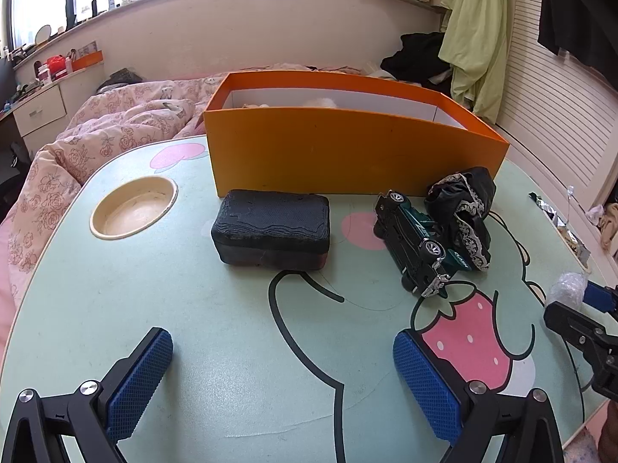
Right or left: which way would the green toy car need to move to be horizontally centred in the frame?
Left.
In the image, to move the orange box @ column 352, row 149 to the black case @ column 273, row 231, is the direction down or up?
Down.
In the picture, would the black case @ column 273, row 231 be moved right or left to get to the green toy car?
Right.
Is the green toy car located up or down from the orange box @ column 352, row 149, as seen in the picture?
Down.
